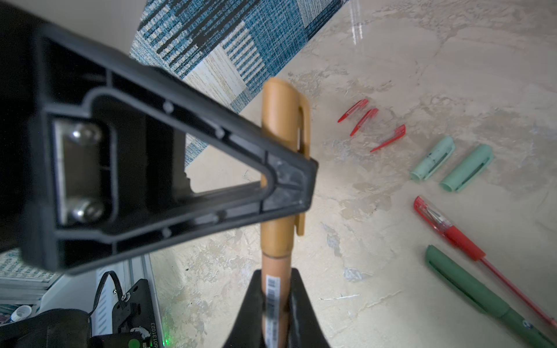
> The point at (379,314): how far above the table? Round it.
~0 cm.
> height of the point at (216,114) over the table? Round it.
~22 cm.
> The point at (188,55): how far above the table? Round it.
~12 cm.
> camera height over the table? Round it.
~25 cm.
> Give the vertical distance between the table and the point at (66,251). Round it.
~22 cm.
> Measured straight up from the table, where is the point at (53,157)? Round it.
~23 cm.
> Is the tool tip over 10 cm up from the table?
Yes.
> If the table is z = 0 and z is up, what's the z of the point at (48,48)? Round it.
~25 cm.
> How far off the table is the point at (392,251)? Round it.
~0 cm.
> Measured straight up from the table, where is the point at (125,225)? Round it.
~21 cm.
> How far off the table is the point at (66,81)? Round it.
~24 cm.
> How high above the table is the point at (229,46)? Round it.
~8 cm.
